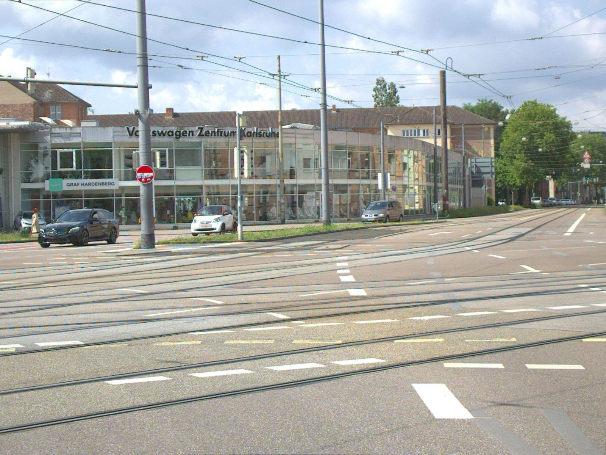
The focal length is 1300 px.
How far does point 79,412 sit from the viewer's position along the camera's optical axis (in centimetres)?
892

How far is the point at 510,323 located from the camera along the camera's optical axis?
1482cm

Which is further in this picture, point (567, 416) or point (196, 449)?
point (567, 416)

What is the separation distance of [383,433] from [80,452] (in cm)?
189

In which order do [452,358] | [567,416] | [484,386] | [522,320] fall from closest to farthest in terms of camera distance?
[567,416]
[484,386]
[452,358]
[522,320]

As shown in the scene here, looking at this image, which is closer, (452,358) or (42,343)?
(452,358)

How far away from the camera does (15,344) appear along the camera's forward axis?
1348cm

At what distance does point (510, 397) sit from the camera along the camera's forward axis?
950 cm

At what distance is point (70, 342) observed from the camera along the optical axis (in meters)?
13.5

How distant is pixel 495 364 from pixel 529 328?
9.62 ft

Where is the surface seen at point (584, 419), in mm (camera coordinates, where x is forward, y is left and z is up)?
(8597, -1859, -1260)

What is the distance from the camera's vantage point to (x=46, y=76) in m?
43.8

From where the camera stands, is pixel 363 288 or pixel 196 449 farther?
pixel 363 288

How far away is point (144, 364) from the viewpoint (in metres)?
11.6

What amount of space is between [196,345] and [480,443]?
5534 mm

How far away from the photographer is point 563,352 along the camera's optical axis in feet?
39.9

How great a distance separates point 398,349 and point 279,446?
16.1ft

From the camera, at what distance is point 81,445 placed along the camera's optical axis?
774 cm

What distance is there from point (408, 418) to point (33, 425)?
2455 mm

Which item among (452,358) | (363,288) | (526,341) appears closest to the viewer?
(452,358)

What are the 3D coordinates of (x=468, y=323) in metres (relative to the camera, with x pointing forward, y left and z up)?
(14.92, -1.90, -1.09)

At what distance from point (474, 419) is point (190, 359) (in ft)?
13.1

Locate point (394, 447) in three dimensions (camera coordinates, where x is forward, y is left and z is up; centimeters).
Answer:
(774, -55, -130)
